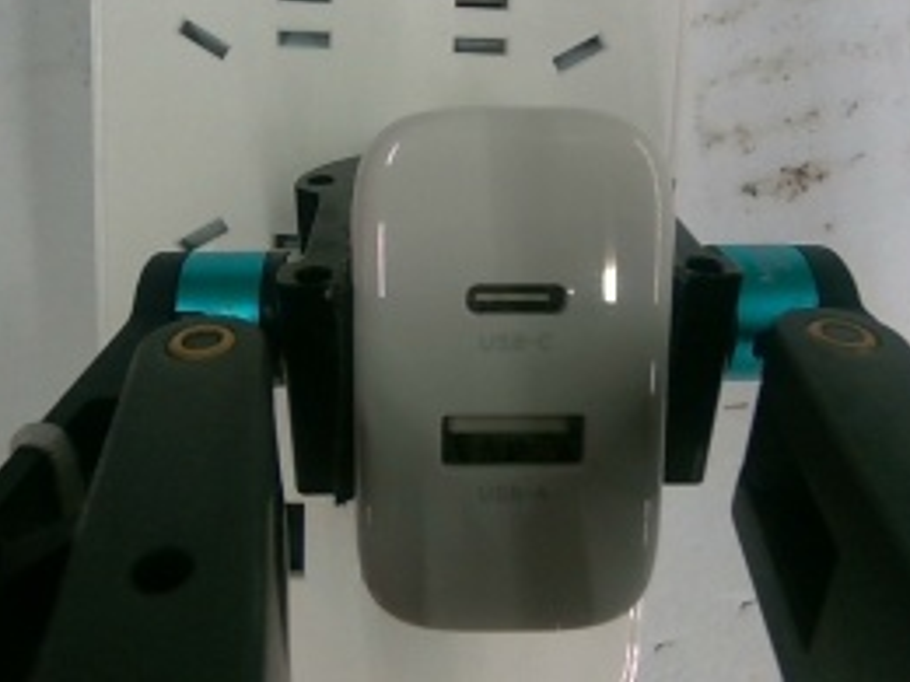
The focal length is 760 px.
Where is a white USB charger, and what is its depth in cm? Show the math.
Location: (512, 368)
Edge pixels: (512, 110), (512, 631)
Size in the image = 631 - 110 = 521 px
Physical size: about 5.5 cm
Depth = focal length * physical size / size in the image = 760 * 5.5 / 521 = 8.0 cm
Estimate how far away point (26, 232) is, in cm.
14.2
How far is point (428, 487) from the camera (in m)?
0.079
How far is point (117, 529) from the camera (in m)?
0.053
